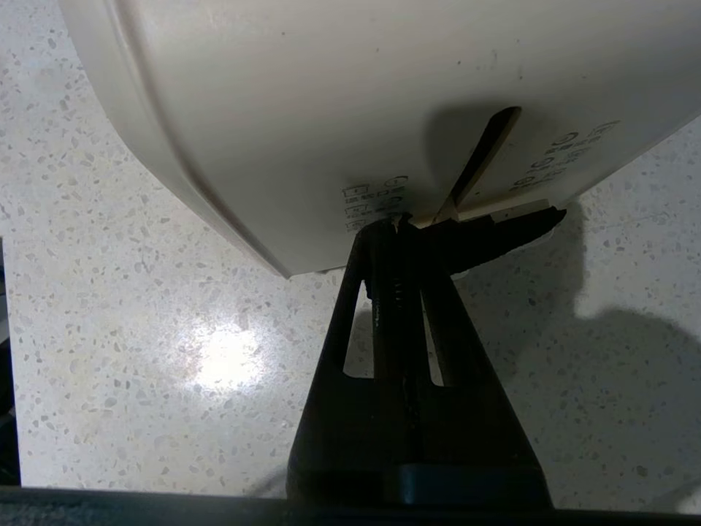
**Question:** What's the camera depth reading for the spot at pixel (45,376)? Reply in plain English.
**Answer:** Roughly 0.217 meters.

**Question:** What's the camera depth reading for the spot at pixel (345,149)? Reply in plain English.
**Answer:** Roughly 0.074 meters.

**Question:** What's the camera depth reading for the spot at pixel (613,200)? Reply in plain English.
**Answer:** Roughly 0.228 meters.

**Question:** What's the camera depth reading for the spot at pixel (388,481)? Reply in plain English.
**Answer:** Roughly 0.068 meters.

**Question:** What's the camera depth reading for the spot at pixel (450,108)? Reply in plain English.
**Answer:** Roughly 0.068 meters.

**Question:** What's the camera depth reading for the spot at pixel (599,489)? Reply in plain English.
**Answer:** Roughly 0.216 meters.

